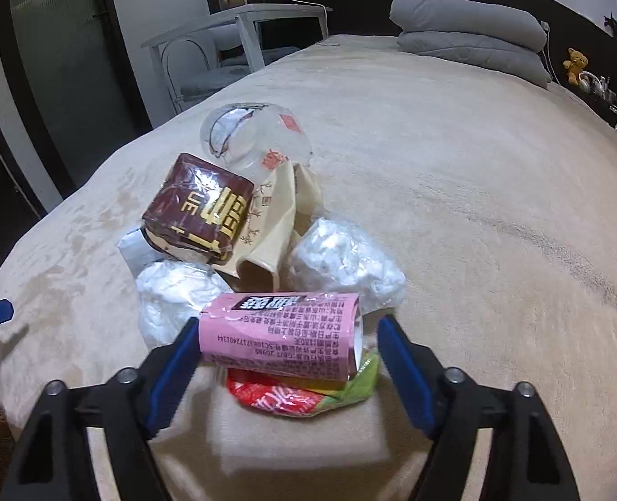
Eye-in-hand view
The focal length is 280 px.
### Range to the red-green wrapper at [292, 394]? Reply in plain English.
The range from the camera to the red-green wrapper at [292, 394] is 10.6 cm.

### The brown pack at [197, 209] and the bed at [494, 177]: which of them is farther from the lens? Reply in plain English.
Checking the brown pack at [197, 209] against the bed at [494, 177], the farther from the camera turns out to be the bed.

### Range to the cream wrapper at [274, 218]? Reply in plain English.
The cream wrapper at [274, 218] is at a depth of 13.8 cm.

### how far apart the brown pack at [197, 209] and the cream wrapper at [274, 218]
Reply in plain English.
Measured in 3D, the distance from the brown pack at [197, 209] to the cream wrapper at [274, 218] is 4.5 cm.

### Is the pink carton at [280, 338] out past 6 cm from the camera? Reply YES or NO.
YES.

